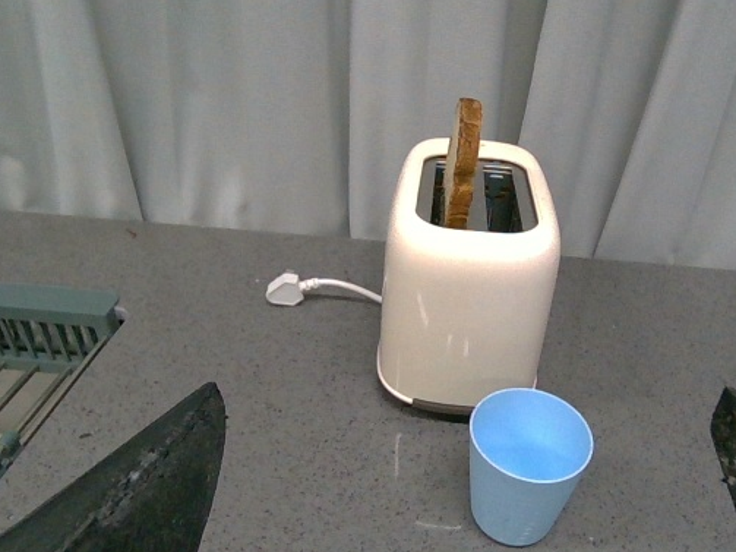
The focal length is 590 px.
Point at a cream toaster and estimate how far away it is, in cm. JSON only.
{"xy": [470, 281], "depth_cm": 40.8}
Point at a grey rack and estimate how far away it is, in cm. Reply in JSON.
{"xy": [16, 327], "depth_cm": 59.5}
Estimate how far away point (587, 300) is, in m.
0.65
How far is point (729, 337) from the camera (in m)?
0.61
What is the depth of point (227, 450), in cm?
44.5
